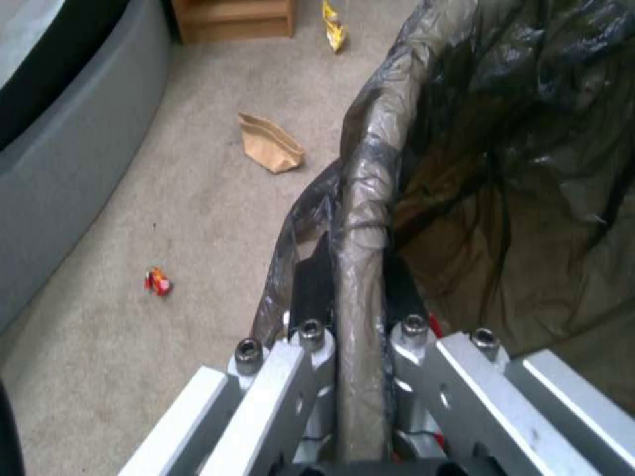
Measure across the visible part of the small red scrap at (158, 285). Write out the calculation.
Real size ≈ 5.5 cm
Opposite edges: (147, 272), (166, 294)
Size in the image = √((166 − 147)² + (294 − 272)²) = 29 px
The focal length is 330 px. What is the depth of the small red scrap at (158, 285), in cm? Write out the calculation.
Depth = focal length × real size / size in the image = 330 × 5.5 / 29 = 62.6 cm
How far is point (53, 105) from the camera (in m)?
0.633
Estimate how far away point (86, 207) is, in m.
0.701
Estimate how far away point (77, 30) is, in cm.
69.0
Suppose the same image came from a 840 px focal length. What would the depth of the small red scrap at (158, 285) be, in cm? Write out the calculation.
Depth = focal length × real size / size in the image = 840 × 5.5 / 29 = 159.3 cm
